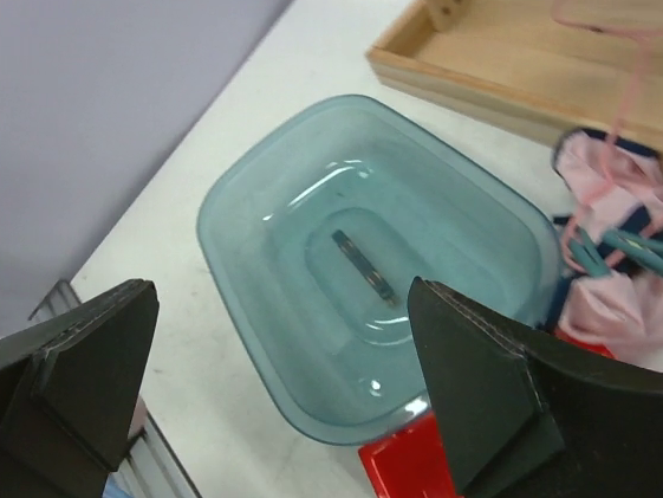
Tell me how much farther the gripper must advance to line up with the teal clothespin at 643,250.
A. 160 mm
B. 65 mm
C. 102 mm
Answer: C
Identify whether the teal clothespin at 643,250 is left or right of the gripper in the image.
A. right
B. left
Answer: A
